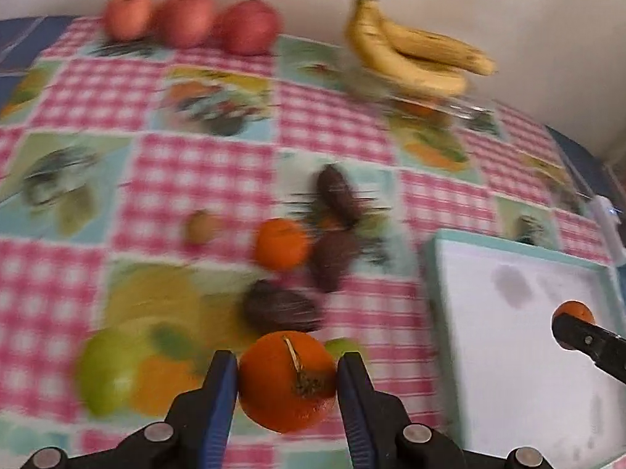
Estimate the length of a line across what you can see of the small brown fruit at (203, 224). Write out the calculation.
Real span ≈ 2.8 cm
Edges: (190, 244), (212, 212)
Apparent span = √((212 − 190)² + (244 − 212)²) = 39 px
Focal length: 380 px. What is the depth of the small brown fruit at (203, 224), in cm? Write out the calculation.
Depth = focal length × real span / apparent span = 380 × 2.8 / 39 = 27.3 cm
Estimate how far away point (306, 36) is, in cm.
47.4
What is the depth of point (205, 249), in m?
0.272
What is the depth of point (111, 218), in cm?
26.5
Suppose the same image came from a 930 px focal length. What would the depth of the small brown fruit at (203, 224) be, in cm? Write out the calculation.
Depth = focal length × real span / apparent span = 930 × 2.8 / 39 = 66.8 cm
